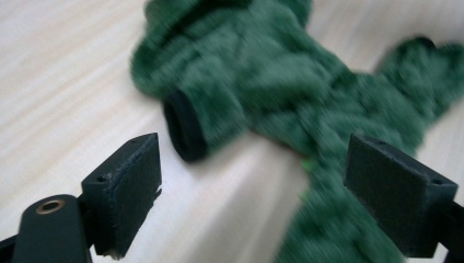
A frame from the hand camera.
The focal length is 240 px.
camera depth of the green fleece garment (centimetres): 16.3
